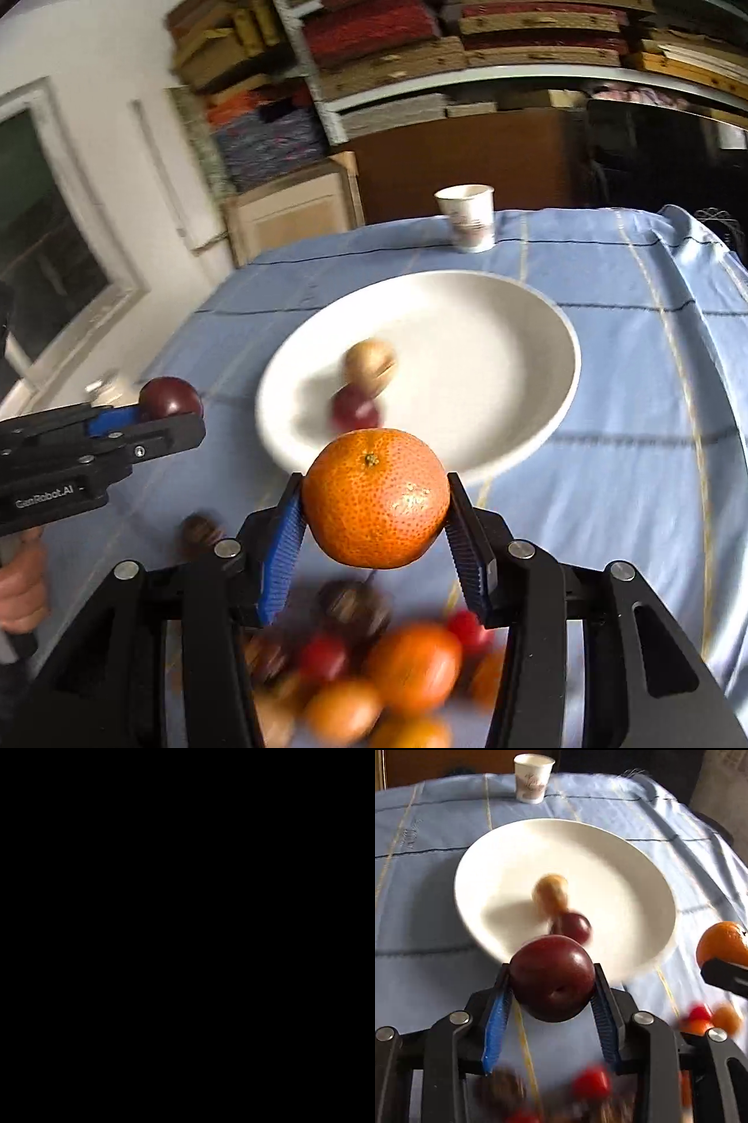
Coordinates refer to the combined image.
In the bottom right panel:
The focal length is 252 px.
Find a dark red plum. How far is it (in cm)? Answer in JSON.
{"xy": [552, 977], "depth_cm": 9.6}
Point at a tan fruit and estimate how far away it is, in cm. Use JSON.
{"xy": [551, 889], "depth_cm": 24.3}
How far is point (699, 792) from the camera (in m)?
1.38
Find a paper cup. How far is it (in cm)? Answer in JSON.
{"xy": [534, 777], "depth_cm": 41.0}
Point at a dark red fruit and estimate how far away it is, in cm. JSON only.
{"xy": [573, 926], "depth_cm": 22.5}
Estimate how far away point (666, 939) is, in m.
0.24
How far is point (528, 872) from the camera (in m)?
0.32
